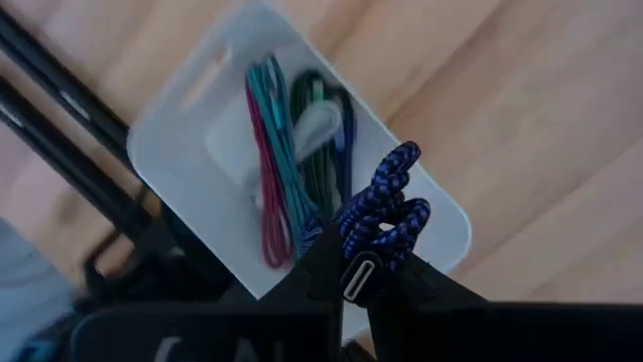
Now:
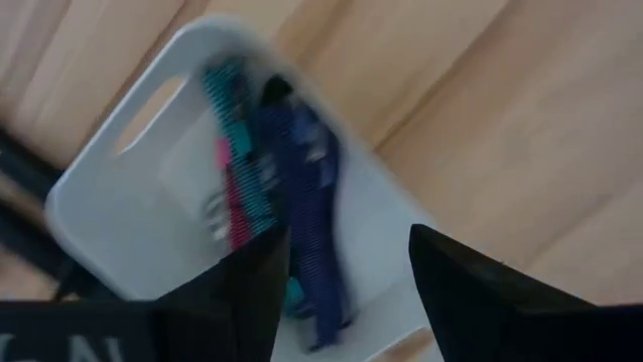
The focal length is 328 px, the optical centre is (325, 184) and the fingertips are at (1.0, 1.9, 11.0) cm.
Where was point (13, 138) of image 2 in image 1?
[100, 100]
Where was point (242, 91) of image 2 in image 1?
[280, 71]
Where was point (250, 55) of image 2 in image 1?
[285, 44]
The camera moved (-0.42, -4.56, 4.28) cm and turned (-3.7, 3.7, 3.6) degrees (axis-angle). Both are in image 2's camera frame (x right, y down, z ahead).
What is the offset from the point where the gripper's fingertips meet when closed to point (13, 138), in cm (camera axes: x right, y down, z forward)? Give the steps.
In image 1: (100, 100)
Lens distortion: small
With the camera's turn undone = (100, 100) rotated by (3.7, -3.7, -3.6) degrees = (57, 88)
Disparity in y = 88 - 138 = -50 px
Pixels from centre = 88 - 184 = -96 px
Depth = (focal length · move down - pixels from centre · move ahead) / disparity = (328 · (-4.56) - (-96) · 4.28) / (-50) = (-1495.68 - (-410.88)) / (-50) = -1084.8 / (-50) = 21.7 cm
Right of the camera ≈ -20.9 cm
Down from the camera ≈ -3.1 cm
From the fingertips = (right, down, depth) - fingertips = (-20.9, -3.1, 21.7) - (1.0, 1.9, 11.0) = (-21.9, -5.0, 10.7) cm
Between the fingers? no
